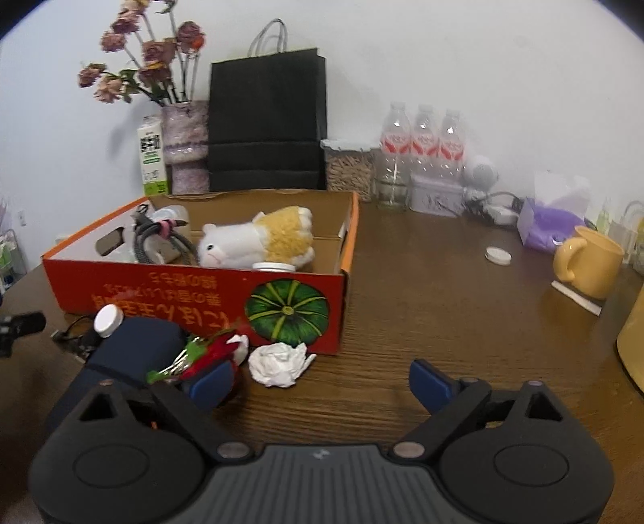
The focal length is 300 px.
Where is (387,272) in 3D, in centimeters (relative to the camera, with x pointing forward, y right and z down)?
(34.1, 7.5, -2.1)

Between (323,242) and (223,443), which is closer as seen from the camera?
(223,443)

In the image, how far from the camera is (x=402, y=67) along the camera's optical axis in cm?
51.8

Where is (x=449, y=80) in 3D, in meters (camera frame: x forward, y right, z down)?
(0.509, 0.287, -0.477)

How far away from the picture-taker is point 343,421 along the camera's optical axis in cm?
17.6

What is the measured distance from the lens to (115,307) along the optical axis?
0.220 m

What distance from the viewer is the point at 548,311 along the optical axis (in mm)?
274

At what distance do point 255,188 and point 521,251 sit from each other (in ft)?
1.754

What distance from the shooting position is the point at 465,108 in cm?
53.7

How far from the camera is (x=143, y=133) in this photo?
0.586 meters

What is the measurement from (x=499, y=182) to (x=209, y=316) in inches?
27.91

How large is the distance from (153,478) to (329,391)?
0.163 metres

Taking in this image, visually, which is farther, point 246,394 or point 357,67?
point 357,67

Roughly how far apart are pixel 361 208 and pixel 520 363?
0.425m

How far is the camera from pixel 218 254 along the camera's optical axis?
0.905 ft

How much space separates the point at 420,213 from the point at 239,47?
1.968 ft

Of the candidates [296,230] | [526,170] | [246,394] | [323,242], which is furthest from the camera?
[526,170]

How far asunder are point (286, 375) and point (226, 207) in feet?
0.993

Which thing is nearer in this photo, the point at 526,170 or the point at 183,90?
the point at 183,90

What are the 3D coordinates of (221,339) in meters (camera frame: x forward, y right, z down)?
(0.186, -0.066, 0.032)

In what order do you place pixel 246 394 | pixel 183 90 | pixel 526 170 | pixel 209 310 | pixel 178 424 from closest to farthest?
pixel 178 424
pixel 246 394
pixel 209 310
pixel 183 90
pixel 526 170

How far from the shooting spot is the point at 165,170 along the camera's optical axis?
0.646 m

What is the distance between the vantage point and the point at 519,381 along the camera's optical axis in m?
0.194
